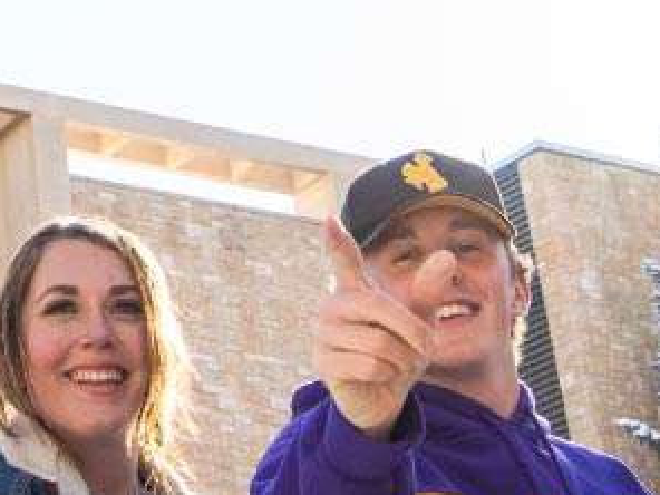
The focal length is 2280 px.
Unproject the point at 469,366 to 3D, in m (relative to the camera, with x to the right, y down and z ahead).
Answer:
(0.18, 0.18, 3.57)

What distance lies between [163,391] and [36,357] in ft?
0.79

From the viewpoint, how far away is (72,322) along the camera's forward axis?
12.0ft

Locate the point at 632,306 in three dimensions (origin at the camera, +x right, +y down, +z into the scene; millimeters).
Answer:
(2300, 480, 20071)

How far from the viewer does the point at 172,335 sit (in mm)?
3812

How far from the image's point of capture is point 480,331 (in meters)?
3.58

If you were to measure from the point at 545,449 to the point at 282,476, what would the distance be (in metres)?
0.61

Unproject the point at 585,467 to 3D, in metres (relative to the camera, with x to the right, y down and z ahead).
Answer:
(0.36, 0.33, 3.69)

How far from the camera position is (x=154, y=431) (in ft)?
12.4

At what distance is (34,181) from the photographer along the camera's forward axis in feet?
61.2

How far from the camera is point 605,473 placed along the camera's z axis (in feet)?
12.3

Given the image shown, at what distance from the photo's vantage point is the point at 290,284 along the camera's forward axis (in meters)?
19.2

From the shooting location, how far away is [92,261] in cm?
375

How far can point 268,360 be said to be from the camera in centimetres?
1872
